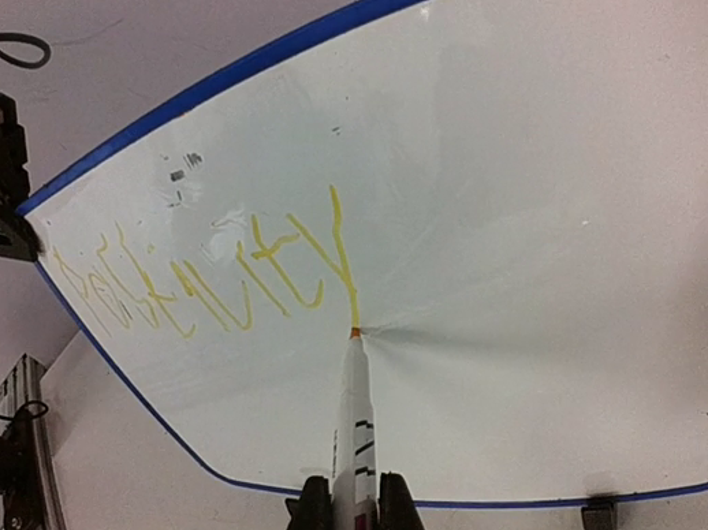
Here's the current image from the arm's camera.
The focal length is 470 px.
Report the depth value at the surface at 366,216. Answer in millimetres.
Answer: The surface at 366,216 sits about 127 mm away.
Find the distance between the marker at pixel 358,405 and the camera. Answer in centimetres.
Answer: 12.1 cm, roughly.
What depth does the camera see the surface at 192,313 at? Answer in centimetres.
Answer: Its depth is about 18.0 cm.
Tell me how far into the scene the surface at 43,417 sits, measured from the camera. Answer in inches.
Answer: Approximately 19.3 in.
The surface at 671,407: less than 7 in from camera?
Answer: yes
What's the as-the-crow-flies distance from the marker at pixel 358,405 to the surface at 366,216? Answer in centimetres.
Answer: About 5.0 cm, straight-line.
